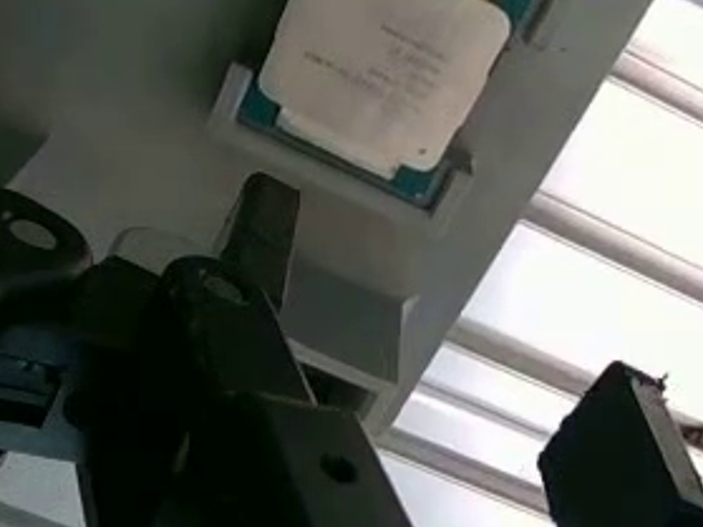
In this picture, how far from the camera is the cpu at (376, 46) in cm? 21.0
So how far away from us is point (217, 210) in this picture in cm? 24.4
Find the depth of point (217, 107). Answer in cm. 22.1
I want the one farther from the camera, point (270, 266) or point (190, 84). point (190, 84)
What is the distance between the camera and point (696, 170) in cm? 23.8
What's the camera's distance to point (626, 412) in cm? 13.8
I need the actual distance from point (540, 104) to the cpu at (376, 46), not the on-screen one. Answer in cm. 4.2
